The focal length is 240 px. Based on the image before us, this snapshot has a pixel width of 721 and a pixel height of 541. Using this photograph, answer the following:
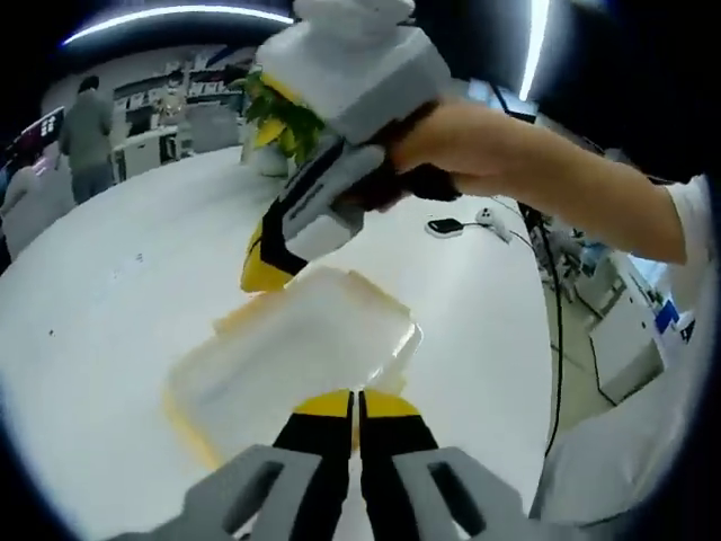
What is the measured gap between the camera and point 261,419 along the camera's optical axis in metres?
0.162

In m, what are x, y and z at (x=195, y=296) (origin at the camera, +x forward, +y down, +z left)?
(0.237, 0.022, 0.194)

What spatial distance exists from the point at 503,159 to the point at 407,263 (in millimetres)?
289

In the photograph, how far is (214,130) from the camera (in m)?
1.660

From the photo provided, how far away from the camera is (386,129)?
9.2 cm

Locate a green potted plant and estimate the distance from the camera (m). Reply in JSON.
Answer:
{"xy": [276, 118], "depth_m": 0.324}

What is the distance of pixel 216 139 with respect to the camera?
5.581 ft

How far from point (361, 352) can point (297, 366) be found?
65mm

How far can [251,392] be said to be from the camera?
0.177 meters

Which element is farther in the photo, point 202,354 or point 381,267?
point 381,267

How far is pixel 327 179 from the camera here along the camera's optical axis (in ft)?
0.345

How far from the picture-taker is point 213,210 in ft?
1.271

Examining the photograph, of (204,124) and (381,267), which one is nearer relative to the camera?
(381,267)

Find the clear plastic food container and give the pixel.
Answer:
(295,358)

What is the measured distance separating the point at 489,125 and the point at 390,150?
4.9 cm

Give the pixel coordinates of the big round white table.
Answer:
[101, 304]

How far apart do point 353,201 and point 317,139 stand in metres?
0.333

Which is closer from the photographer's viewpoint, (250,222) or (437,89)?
(437,89)

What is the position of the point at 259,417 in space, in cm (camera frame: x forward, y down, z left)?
(16.3, 11.6, 8.2)

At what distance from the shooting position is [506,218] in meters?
0.744
